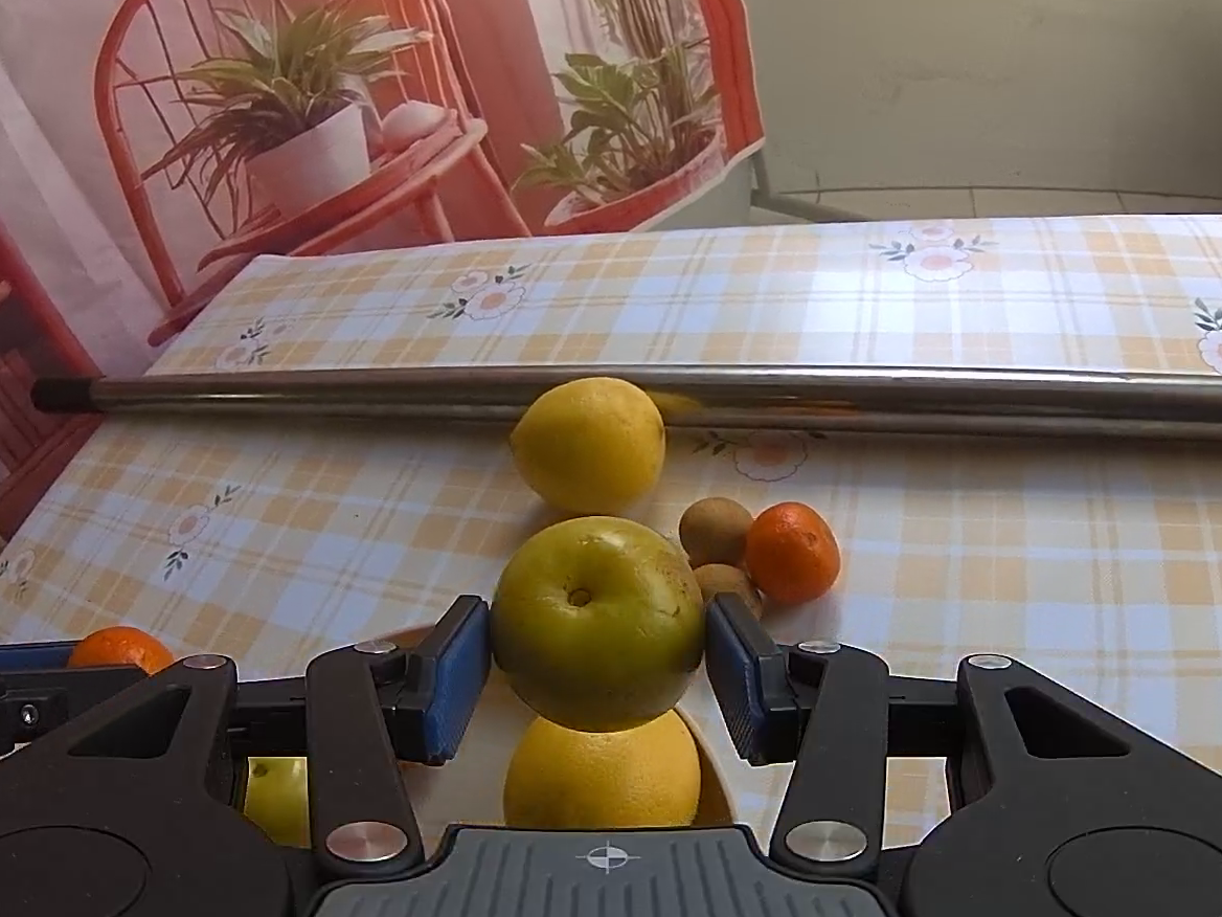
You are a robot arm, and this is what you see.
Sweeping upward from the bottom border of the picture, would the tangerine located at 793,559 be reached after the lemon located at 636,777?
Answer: yes
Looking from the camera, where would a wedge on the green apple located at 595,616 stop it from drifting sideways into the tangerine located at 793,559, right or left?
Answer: right
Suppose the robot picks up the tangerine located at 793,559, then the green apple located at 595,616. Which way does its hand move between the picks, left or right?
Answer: left
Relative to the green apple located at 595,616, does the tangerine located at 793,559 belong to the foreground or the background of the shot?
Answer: the background
